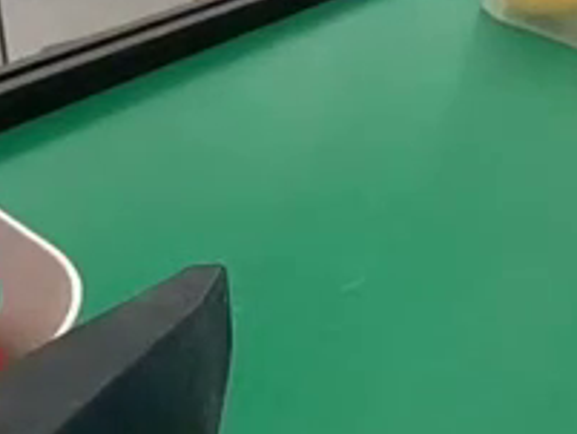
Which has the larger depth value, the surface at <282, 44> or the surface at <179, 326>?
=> the surface at <282, 44>
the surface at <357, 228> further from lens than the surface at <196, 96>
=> no
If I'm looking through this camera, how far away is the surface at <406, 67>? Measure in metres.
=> 0.500 meters
